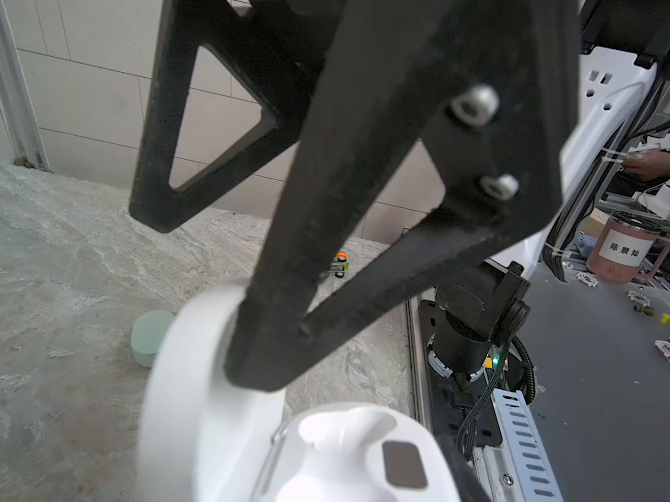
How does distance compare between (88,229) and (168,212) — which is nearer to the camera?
(168,212)

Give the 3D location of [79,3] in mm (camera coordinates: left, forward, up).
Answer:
(396, 573, 362)

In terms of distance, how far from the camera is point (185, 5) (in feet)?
0.359

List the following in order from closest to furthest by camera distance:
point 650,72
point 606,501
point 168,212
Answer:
point 168,212, point 650,72, point 606,501

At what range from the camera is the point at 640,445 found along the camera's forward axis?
36.8 cm

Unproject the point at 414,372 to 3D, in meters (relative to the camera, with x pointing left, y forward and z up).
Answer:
(-0.096, 0.410, -0.138)

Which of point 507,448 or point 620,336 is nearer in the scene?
point 507,448

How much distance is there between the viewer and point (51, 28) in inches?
23.44

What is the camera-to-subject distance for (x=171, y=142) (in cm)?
12.0

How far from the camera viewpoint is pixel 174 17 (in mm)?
109

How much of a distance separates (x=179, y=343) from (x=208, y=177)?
84mm

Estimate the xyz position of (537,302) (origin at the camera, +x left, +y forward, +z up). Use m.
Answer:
(-0.342, 0.561, -0.082)

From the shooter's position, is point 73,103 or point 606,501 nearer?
point 606,501

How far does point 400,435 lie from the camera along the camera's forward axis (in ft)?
0.249

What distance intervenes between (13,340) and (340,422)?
1.448 ft

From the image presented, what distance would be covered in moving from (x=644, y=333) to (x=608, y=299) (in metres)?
0.080

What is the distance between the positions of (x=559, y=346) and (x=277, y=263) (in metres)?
0.554

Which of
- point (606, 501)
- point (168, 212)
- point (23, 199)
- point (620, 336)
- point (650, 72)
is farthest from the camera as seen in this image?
point (23, 199)

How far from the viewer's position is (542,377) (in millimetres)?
429

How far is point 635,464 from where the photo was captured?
35.1 cm

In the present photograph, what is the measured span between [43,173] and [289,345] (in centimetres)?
77.8

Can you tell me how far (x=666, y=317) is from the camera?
1.879 feet

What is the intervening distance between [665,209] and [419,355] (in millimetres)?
1015
